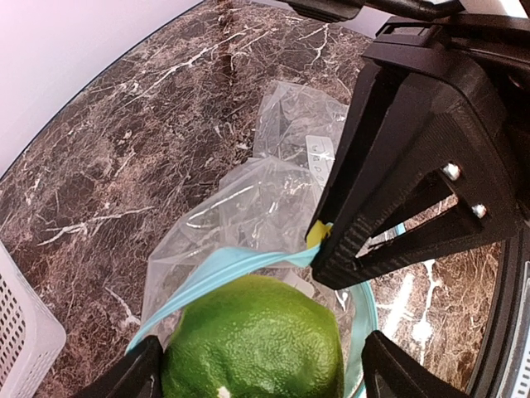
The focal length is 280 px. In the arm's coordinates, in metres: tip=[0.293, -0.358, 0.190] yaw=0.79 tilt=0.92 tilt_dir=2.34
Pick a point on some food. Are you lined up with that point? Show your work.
Food: at (254, 339)
Where the gripper would land if it went straight down: (264, 350)
Gap right in the image ≈ -0.004 m
Gap up in the image ≈ 0.004 m
Image right, in the arm's axes = (cos(yaw), sin(yaw)) = (cos(0.79), sin(0.79)) = (0.704, 0.710)
Image up, in the arm's axes = (-sin(yaw), cos(yaw)) = (-0.710, 0.704)
Move = gap right × image right + gap up × image up = -0.004 × (0.704, 0.710) + 0.004 × (-0.710, 0.704) = (-0.006, 0.000) m
Target = tip + move = (0.293, -0.358) + (-0.006, 0.000) = (0.287, -0.358) m
Distance to move = √((-0.006)² + 0.000²) = 0.006 m
Lined up (within 0.02 m)? 0.006 < 0.02, so yes
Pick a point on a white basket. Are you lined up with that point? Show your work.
White basket: at (31, 335)
Where the gripper would land if it went straight down: (264, 350)
Gap right in the image ≈ -0.170 m
Gap up in the image ≈ -0.012 m, ignoring height (the point only appears above the landing spot because of the viewpoint)
Image right, in the arm's axes = (cos(yaw), sin(yaw)) = (cos(0.79), sin(0.79)) = (0.704, 0.710)
Image up, in the arm's axes = (-sin(yaw), cos(yaw)) = (-0.710, 0.704)
Move = gap right × image right + gap up × image up = -0.170 × (0.704, 0.710) + (-0.012) × (-0.710, 0.704) = (-0.111, -0.129) m
Target = tip + move = (0.293, -0.358) + (-0.111, -0.129) = (0.182, -0.487) m
Distance to move = √((-0.111)² + (-0.129)²) = 0.170 m
Lined up (within 0.02 m)? 0.170 ≥ 0.02, so no
